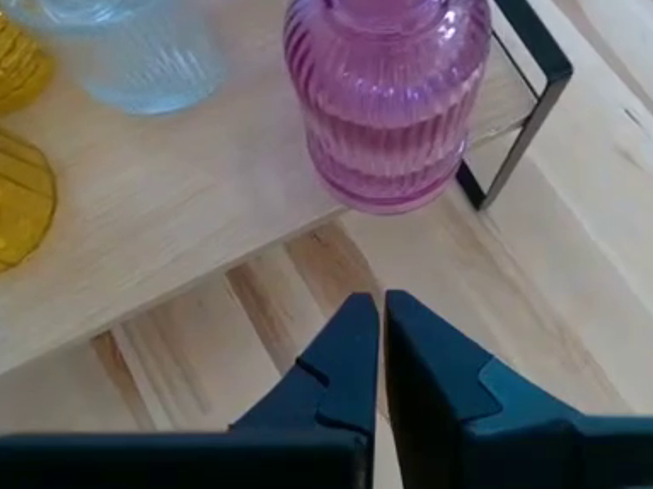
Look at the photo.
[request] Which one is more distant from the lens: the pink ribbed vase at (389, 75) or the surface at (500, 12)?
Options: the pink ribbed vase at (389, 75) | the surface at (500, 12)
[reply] the surface at (500, 12)
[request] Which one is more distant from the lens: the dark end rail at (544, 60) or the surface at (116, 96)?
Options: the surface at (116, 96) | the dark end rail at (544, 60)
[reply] the surface at (116, 96)
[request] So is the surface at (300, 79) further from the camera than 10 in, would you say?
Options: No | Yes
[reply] No
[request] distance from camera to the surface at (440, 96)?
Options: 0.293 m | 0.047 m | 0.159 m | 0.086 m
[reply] 0.159 m
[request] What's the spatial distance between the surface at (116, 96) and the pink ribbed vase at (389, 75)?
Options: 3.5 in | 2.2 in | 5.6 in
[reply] 5.6 in
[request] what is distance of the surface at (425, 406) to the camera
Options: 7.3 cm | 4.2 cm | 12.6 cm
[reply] 7.3 cm
